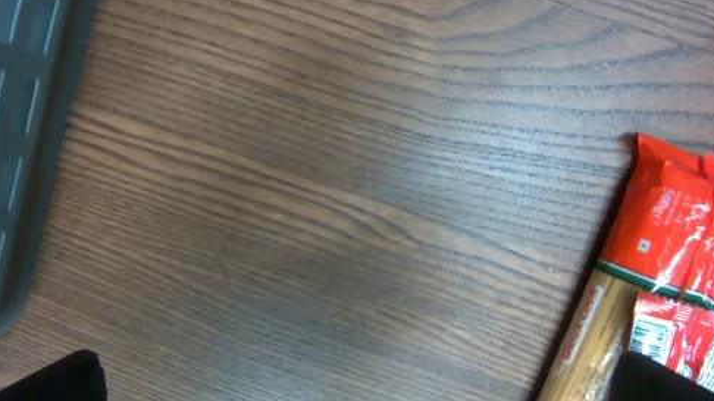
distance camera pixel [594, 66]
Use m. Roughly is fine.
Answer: Approx. 0.24 meters
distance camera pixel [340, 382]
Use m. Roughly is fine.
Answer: Approx. 0.26 meters
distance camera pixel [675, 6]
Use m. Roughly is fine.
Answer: Approx. 0.24 meters
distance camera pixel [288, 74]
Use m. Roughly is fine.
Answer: Approx. 0.25 meters
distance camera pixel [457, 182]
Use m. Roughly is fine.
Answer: Approx. 0.25 meters
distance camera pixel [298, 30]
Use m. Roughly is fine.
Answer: Approx. 0.25 meters
